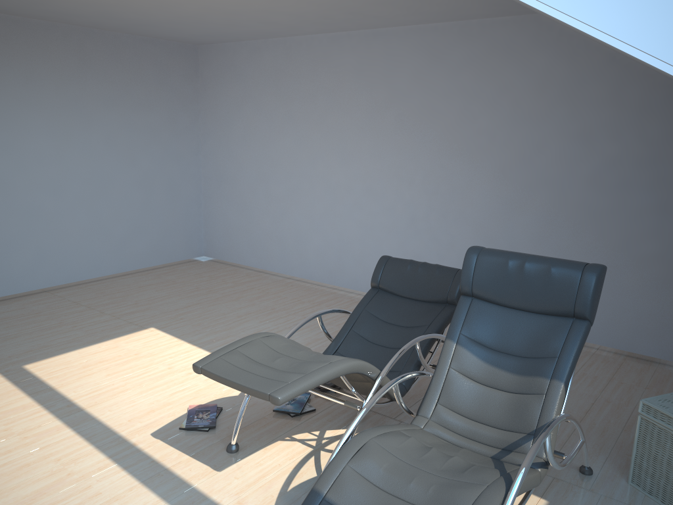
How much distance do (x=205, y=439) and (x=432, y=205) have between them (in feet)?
11.4

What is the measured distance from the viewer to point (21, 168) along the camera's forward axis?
6221 mm

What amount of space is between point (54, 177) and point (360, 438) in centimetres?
536

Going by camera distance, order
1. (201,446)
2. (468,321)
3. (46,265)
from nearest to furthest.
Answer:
(468,321) → (201,446) → (46,265)

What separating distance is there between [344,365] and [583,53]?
3669 mm

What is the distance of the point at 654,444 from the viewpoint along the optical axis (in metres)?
3.10

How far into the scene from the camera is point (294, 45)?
685cm

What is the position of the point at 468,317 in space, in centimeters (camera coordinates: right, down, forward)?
(74, 36, 327)

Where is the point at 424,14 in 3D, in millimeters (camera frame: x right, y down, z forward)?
(805, -2179, 5345)

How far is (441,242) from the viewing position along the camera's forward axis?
6080 millimetres

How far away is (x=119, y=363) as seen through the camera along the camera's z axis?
4697 mm

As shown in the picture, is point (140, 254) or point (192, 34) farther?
point (140, 254)

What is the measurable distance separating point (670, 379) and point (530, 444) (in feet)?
8.49

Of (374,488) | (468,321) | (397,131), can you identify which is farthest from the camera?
(397,131)

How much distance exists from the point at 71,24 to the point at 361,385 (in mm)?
5360

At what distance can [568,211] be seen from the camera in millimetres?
5261

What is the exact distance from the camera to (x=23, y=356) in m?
4.79

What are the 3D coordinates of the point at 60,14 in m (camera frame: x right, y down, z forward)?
(-2.75, -2.37, 5.82)

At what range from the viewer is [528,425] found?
9.30 feet

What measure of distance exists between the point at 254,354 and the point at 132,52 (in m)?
5.30

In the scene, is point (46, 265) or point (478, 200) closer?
point (478, 200)

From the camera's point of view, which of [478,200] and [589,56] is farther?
[478,200]

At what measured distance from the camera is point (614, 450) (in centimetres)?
361
